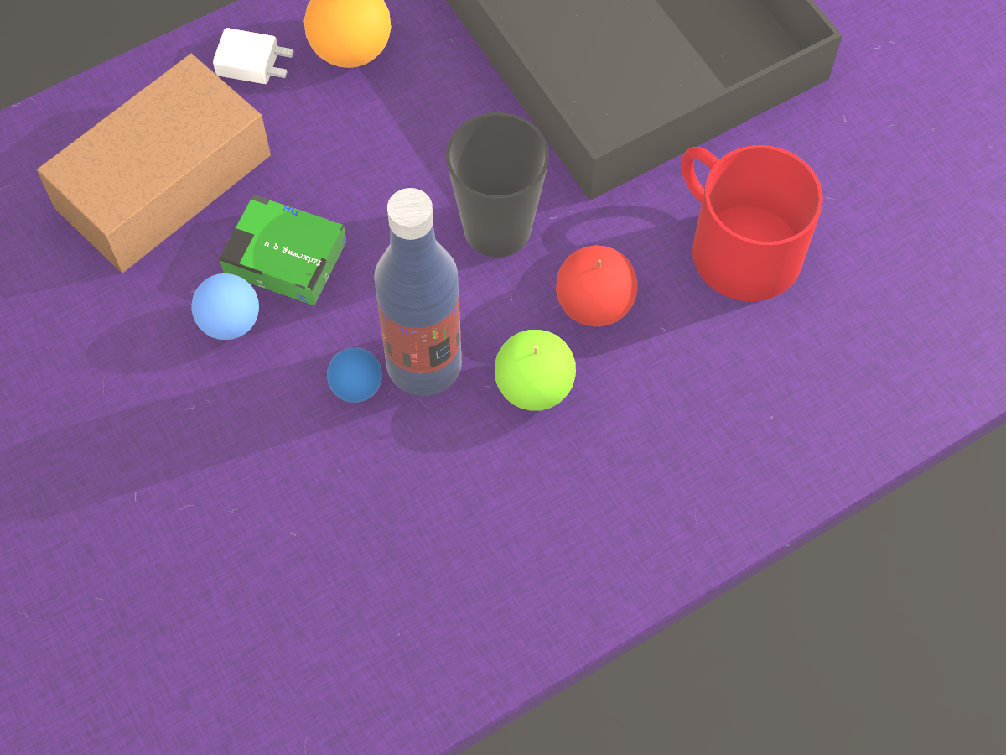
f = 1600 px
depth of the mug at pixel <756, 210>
4 feet
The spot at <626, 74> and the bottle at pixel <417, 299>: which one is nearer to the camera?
the bottle at pixel <417, 299>
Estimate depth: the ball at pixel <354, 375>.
4 feet
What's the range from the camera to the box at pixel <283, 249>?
4 feet
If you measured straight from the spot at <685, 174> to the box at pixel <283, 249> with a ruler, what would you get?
1 foot
